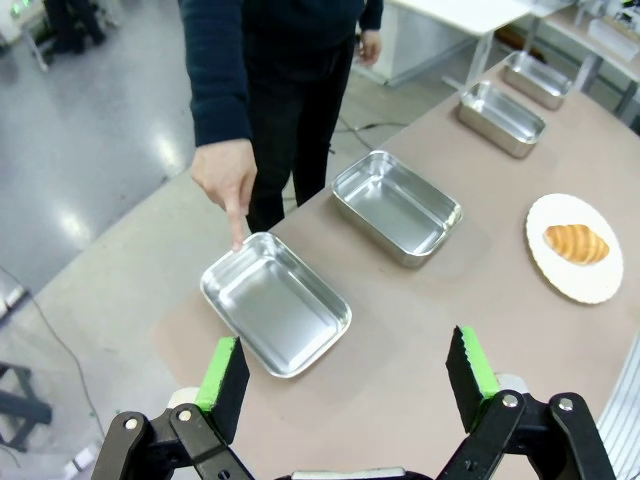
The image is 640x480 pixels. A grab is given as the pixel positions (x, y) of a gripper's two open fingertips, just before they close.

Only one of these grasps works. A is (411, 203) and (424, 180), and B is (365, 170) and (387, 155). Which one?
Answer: A

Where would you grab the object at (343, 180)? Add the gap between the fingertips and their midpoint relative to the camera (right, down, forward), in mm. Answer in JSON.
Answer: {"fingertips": [[422, 244], [442, 261]], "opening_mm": 40, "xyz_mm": [166, 11, 521]}

